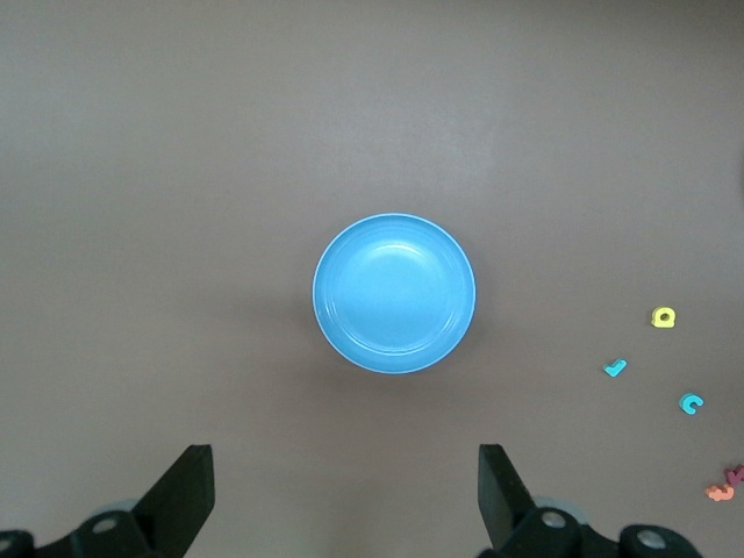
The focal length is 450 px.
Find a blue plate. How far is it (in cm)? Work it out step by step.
Position in the image: (393, 285)
Endpoints: (313, 294), (474, 294)
Size in pixels = 474 - 313 = 161 px
Physical size ≈ 19.6 cm
Depth = focal length · physical size / size in pixels = 450 · 19.6 / 161 = 54.8 cm
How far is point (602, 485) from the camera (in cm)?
59.4
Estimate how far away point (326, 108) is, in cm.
53.9
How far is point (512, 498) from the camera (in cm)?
11.6
